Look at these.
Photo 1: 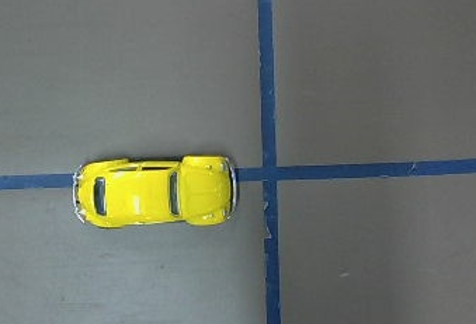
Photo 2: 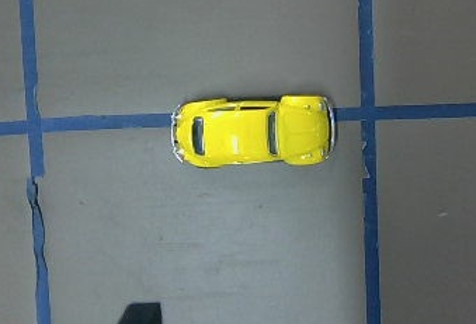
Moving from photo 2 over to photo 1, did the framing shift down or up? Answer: up
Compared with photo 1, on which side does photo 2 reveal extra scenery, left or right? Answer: left
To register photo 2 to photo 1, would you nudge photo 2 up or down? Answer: down
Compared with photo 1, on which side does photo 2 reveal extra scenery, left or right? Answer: left
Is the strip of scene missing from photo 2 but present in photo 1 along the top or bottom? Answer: top
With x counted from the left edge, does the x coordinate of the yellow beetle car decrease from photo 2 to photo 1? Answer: yes
